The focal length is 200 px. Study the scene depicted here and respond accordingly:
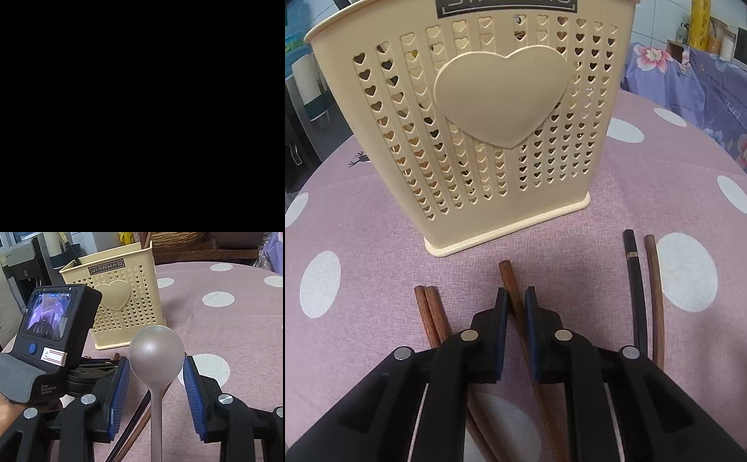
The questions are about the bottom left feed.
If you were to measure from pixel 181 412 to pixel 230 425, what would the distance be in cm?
16.6

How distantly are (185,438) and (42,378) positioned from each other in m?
0.154

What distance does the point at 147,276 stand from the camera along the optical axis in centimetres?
26.2

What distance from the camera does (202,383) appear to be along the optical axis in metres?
0.094

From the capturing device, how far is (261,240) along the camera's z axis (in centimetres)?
58.3

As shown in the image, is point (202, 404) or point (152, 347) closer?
point (202, 404)

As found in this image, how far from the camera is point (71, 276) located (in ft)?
0.869

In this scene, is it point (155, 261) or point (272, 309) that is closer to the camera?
point (272, 309)

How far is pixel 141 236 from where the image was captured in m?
0.273

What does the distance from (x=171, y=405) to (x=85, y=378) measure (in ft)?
0.403

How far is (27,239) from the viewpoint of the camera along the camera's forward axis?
770mm

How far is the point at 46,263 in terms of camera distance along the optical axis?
2.766ft

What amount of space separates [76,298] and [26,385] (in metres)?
0.086

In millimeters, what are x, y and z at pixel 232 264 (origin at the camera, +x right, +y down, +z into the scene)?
(279, -247, 523)

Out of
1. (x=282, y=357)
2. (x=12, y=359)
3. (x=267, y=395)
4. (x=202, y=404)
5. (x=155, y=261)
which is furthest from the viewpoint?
(x=155, y=261)

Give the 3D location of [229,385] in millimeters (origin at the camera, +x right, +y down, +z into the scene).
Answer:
(110, 52, 230)

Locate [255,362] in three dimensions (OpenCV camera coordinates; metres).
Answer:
(0.157, 0.027, 0.242)

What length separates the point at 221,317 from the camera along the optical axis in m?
0.340

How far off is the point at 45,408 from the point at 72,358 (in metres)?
0.048

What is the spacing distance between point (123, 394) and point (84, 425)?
3.5 centimetres

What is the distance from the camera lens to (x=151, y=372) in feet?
0.406

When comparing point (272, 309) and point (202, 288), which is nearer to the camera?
point (272, 309)

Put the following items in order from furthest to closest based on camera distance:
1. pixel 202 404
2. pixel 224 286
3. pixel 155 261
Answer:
pixel 155 261
pixel 224 286
pixel 202 404
